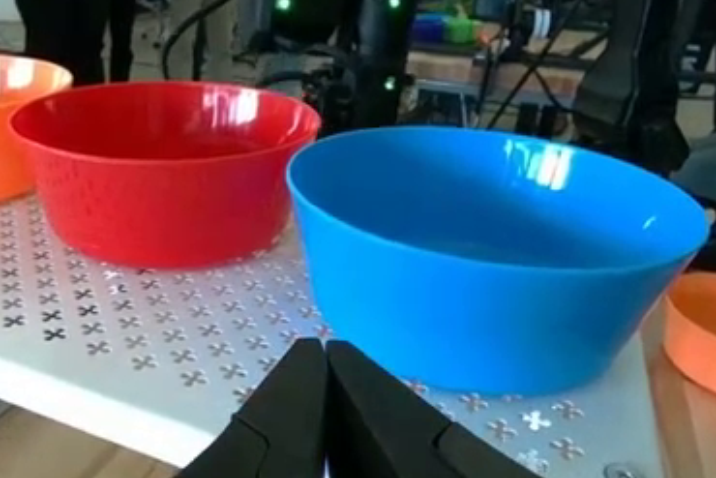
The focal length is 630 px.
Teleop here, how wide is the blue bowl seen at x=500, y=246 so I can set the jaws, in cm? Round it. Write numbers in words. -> Ten centimetres.
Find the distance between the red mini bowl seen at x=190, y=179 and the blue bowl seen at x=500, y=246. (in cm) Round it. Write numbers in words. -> Twelve centimetres.
